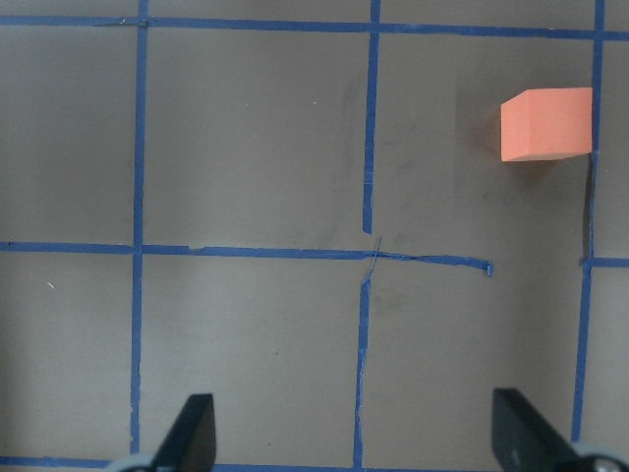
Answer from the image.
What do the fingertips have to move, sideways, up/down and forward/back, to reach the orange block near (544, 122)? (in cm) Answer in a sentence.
Head 19.9 centimetres right, 13.7 centimetres up and 28.4 centimetres forward.

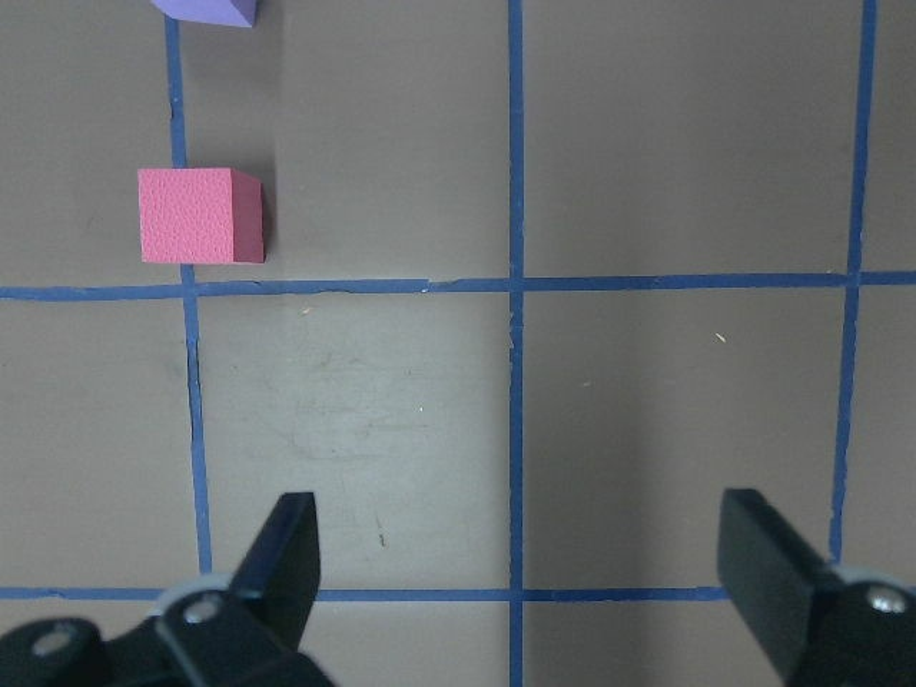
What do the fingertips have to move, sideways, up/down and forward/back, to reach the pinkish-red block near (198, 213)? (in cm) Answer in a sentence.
Head 19.1 centimetres left, 6.3 centimetres up and 28.2 centimetres forward.

